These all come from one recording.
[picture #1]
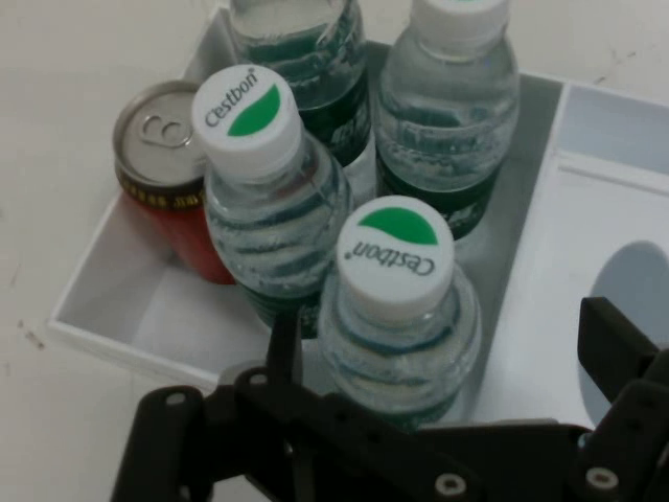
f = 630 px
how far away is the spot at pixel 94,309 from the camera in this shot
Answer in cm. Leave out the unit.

31.1

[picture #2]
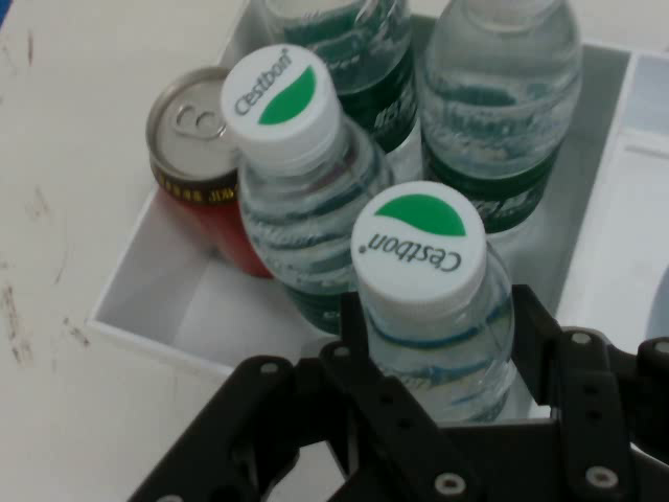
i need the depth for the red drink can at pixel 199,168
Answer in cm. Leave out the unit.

25.5

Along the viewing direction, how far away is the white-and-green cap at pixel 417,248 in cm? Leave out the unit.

15.5

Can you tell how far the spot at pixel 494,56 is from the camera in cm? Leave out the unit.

20.5

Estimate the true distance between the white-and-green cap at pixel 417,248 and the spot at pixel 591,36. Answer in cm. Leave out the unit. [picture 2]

28.8

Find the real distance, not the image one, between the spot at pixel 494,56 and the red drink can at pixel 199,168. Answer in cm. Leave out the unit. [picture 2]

12.1

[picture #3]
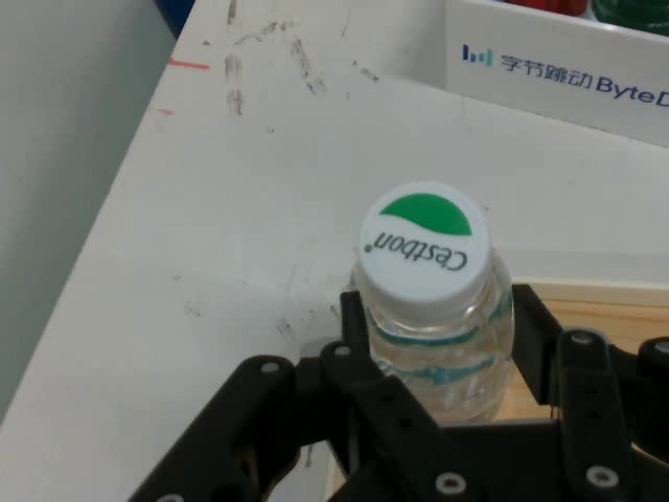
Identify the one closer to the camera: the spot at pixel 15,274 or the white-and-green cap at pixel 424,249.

white-and-green cap at pixel 424,249

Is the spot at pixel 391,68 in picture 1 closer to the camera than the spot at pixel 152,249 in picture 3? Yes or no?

Yes

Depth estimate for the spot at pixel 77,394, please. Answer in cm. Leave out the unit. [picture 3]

35.4

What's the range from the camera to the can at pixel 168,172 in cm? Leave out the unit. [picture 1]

26.6

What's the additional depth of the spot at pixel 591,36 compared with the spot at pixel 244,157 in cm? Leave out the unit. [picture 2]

17.8

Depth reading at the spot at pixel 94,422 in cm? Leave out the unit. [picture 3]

34.6

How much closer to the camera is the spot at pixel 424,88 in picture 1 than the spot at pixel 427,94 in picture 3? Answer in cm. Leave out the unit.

16.8

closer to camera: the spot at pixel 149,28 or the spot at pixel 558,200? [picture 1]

spot at pixel 558,200

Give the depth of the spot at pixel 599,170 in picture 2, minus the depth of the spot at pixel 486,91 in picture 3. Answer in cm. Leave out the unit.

-11.8

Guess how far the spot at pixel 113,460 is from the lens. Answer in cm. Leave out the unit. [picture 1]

33.2

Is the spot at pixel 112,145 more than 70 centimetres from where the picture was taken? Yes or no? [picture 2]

No

